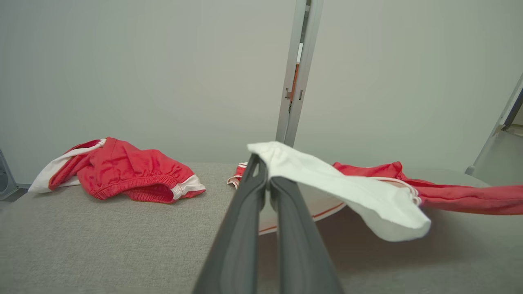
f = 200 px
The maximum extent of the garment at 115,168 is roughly 254 mm.
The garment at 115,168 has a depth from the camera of 311 mm.
